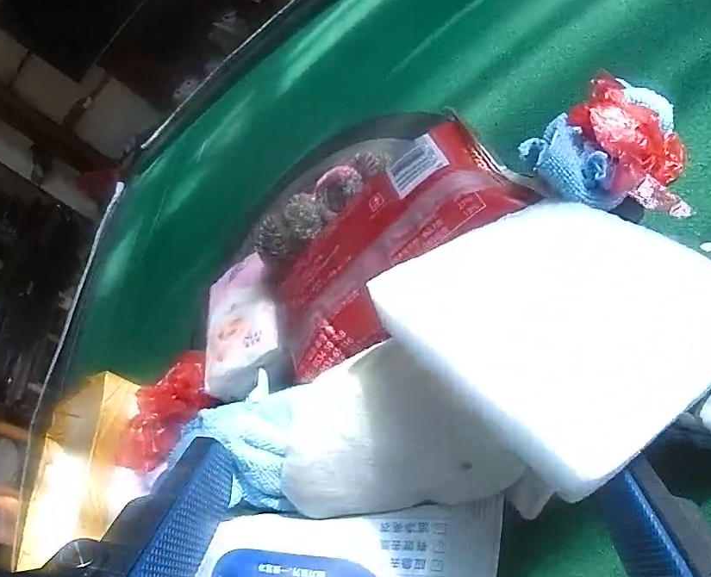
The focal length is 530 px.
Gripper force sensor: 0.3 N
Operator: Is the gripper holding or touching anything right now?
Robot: The blue jaws are open around a pile of items, and it's hard to tell whether they are touching any of it.
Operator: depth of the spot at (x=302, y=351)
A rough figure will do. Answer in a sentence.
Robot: The distance from the camera to the spot at (x=302, y=351) is 20 cm.
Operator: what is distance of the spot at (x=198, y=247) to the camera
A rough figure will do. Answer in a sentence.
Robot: The camera sees the spot at (x=198, y=247) at a depth of 42 cm.
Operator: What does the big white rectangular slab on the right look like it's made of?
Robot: White foam
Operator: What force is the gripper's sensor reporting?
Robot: 0.3 N
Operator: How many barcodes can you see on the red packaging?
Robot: One barcode
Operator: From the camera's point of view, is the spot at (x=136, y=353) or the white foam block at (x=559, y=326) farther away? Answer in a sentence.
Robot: As for the white foam block at (x=559, y=326) and the spot at (x=136, y=353), the farther away is the spot at (x=136, y=353).
